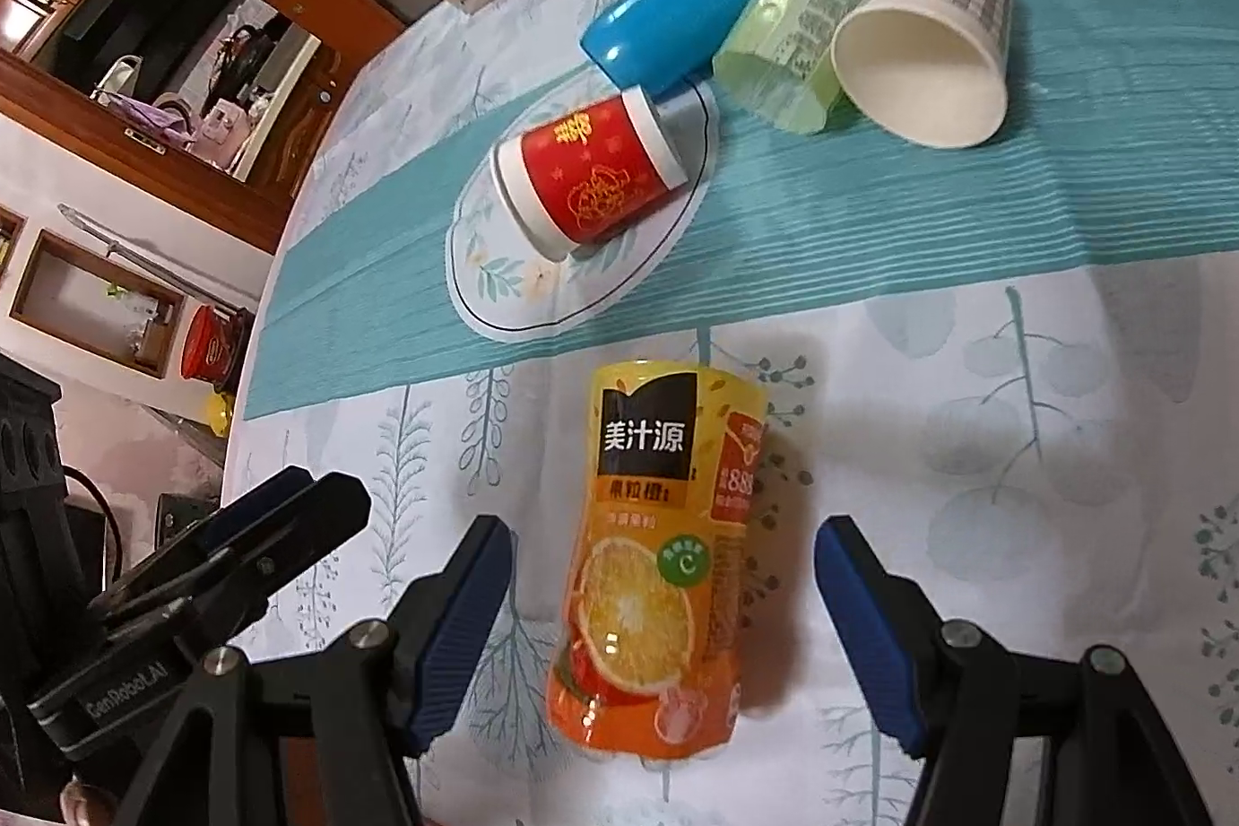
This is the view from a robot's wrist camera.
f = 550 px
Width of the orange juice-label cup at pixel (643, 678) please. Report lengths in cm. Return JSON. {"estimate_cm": 5.1}
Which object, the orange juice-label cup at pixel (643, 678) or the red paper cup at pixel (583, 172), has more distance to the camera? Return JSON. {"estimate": "red paper cup"}
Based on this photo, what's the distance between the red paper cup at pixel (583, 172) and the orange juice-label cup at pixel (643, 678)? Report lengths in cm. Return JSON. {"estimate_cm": 19.7}
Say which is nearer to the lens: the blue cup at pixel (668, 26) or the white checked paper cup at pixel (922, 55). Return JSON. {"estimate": "white checked paper cup"}
